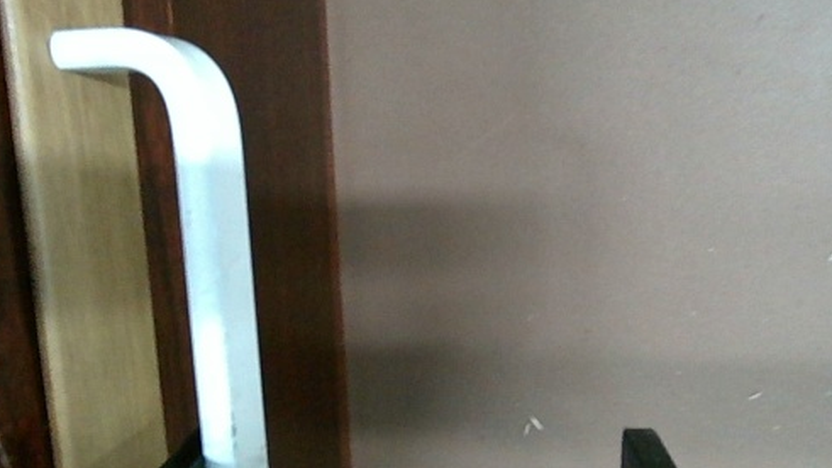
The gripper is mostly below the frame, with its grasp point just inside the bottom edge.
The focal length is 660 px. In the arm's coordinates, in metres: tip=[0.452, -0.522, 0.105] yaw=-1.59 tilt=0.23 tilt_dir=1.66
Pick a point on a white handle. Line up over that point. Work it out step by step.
White handle: pixel (195, 90)
Spot straight below the gripper: (507, 335)
Offset right in the image ≈ -0.033 m
Offset up in the image ≈ 0.091 m
Image right, in the arm's axes = (cos(yaw), sin(yaw)) = (cos(-1.59), sin(-1.59)) = (-0.019, -1.000)
Image up, in the arm's axes = (-sin(yaw), cos(yaw)) = (1.000, -0.019)
Move = offset right · image right + offset up · image up = -0.033 · (-0.019, -1.000) + 0.091 · (1.000, -0.019) = (0.092, 0.031) m
Goal = tip + move = (0.452, -0.522) + (0.092, 0.031) = (0.544, -0.491) m
Length of the move = √(0.092² + 0.031²) = 0.097 m
Lined up before the move (within 0.02 m)? 0.097 ≥ 0.02, so no
